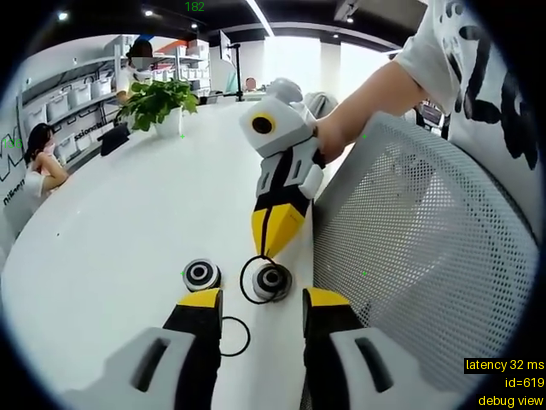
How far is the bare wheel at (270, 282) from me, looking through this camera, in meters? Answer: 0.176 m
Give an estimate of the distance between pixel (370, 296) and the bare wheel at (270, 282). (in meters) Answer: 0.106 m
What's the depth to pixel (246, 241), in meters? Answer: 0.241 m
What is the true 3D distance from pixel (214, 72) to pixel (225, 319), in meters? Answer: 5.040 m
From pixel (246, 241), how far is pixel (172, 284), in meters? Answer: 0.115 m
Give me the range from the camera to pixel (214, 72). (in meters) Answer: 3.470 m
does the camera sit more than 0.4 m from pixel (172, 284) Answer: No
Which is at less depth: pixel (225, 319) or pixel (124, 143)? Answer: Pixel (225, 319)
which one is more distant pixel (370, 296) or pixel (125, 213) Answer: Pixel (125, 213)
